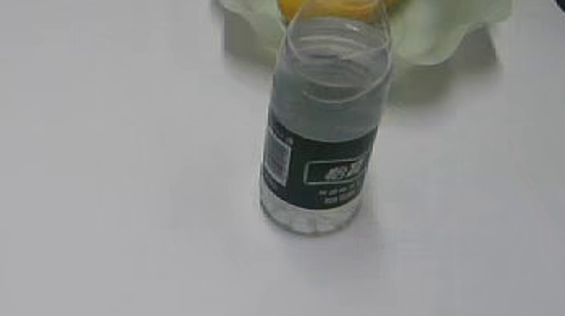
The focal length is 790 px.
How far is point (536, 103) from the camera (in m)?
0.535
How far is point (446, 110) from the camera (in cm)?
52.8
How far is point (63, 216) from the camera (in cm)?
45.5
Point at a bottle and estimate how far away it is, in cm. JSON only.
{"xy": [333, 74], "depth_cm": 37.3}
